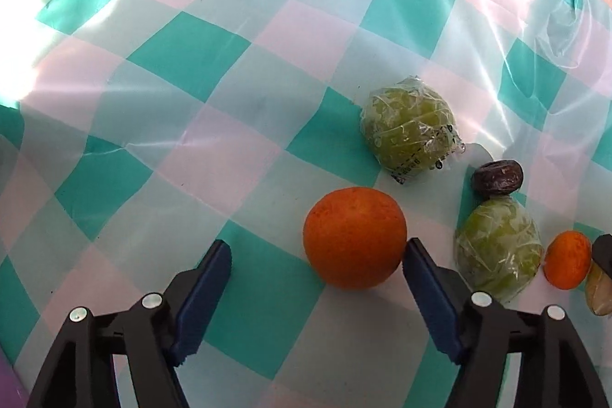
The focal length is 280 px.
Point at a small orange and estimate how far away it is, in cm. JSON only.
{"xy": [355, 227], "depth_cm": 10.4}
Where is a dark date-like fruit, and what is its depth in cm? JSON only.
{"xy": [501, 177], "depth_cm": 14.3}
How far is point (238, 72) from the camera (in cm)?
15.3
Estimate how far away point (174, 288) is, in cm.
7.8
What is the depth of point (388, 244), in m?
0.104
